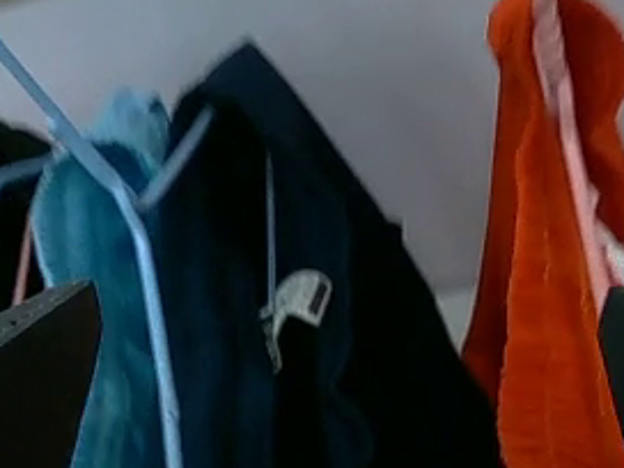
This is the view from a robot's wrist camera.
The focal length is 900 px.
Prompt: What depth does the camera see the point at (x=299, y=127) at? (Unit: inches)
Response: The point at (x=299, y=127) sits about 14.8 in away.

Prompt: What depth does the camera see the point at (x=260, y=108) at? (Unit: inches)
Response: The point at (x=260, y=108) sits about 14.0 in away.

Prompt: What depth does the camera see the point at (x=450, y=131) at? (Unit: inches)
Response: The point at (x=450, y=131) sits about 26.3 in away.

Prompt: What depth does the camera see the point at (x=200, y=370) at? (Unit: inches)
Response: The point at (x=200, y=370) sits about 13.0 in away.

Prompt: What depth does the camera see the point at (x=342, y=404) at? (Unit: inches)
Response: The point at (x=342, y=404) sits about 13.0 in away.

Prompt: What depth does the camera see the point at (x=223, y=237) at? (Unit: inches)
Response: The point at (x=223, y=237) sits about 13.9 in away.

